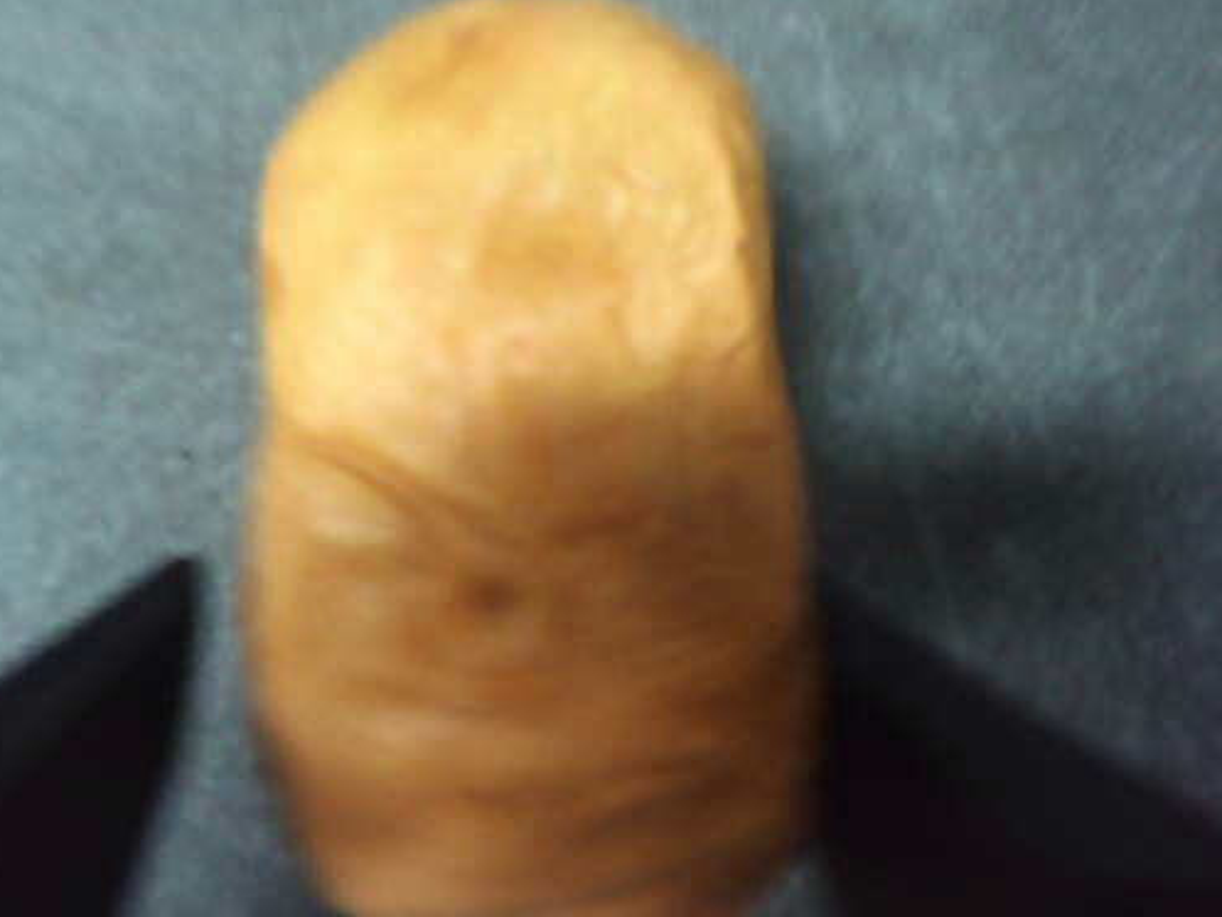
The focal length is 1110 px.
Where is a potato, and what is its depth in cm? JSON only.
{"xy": [534, 640], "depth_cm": 8.7}
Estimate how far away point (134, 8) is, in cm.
14.2
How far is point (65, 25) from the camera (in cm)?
14.1
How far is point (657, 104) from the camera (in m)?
0.094
